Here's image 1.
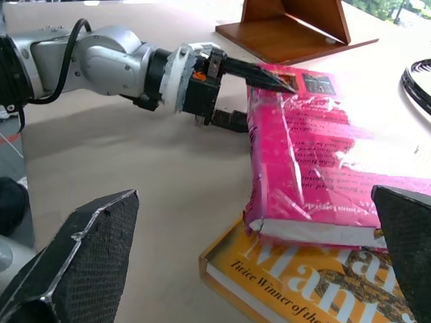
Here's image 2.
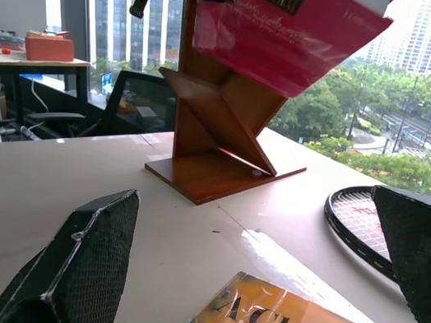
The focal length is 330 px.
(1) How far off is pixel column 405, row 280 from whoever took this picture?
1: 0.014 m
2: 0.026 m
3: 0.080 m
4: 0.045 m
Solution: 3: 0.080 m
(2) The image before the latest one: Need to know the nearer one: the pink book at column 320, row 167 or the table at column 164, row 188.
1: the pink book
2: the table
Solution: 1: the pink book
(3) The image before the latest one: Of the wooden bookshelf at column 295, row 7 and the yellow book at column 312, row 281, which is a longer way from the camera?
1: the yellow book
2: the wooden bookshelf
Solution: 2: the wooden bookshelf
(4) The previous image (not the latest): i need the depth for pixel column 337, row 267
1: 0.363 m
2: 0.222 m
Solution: 2: 0.222 m
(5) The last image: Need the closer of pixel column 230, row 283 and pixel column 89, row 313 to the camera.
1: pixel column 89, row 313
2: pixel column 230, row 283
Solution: 1: pixel column 89, row 313
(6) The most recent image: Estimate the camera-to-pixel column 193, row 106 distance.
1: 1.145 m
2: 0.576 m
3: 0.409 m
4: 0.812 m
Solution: 2: 0.576 m
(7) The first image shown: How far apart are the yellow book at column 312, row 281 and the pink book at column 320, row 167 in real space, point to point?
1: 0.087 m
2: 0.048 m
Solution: 1: 0.087 m
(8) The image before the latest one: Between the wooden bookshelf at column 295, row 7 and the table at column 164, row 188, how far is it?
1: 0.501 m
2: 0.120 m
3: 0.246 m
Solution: 1: 0.501 m
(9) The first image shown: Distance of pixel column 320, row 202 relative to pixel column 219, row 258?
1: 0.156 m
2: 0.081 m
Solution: 2: 0.081 m
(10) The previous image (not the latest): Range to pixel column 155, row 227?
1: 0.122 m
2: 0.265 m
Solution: 2: 0.265 m
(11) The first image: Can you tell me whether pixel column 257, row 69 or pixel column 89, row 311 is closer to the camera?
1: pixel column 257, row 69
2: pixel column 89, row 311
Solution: 2: pixel column 89, row 311
